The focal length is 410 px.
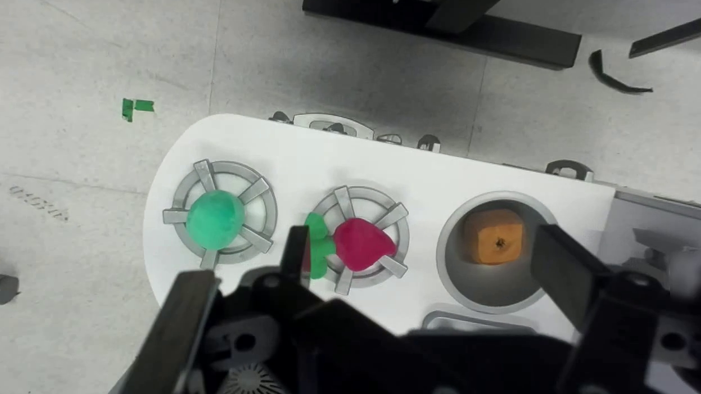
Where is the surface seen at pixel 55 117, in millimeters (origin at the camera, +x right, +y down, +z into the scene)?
(-721, -195, 1015)

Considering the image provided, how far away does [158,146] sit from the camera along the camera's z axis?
1024 mm

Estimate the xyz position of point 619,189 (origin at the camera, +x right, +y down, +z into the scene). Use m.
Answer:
(0.346, -0.010, 0.530)

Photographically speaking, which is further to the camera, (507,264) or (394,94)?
(394,94)

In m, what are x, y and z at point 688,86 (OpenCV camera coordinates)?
(0.826, -0.269, 1.005)

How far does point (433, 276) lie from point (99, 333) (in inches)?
38.96

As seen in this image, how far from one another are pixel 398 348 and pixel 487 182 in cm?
48.9

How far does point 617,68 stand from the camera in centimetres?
99.9

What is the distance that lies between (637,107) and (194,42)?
108.5 centimetres

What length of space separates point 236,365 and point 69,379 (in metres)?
1.325

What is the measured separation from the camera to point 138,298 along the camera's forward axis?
109.1cm

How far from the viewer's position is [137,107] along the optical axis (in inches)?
39.72

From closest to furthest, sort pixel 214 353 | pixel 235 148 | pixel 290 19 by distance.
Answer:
pixel 214 353 < pixel 235 148 < pixel 290 19

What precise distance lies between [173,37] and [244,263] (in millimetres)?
692

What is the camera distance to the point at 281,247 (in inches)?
21.50

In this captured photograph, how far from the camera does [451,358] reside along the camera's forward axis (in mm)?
82

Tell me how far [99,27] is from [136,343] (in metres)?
0.806

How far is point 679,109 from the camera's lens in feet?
3.323

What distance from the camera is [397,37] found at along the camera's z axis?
98.4 centimetres

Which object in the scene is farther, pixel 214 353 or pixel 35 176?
pixel 35 176

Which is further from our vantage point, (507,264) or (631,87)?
(631,87)

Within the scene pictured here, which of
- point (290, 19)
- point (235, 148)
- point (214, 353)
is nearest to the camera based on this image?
point (214, 353)

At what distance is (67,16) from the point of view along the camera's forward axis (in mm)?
978
